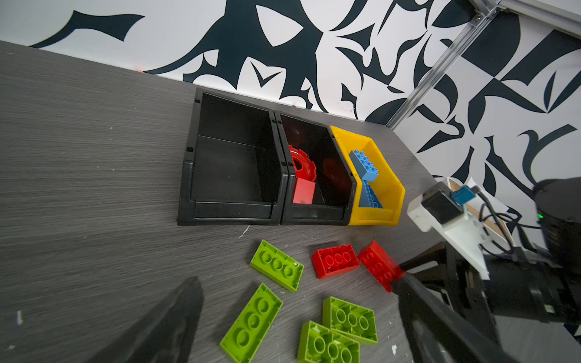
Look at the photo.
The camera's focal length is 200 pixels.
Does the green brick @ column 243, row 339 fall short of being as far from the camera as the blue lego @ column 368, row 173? yes
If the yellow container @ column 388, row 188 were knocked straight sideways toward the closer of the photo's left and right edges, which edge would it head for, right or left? right
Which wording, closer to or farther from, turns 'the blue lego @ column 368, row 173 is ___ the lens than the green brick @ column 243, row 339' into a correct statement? farther from
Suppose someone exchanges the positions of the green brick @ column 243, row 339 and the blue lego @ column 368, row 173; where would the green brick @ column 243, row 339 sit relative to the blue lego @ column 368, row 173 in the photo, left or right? right
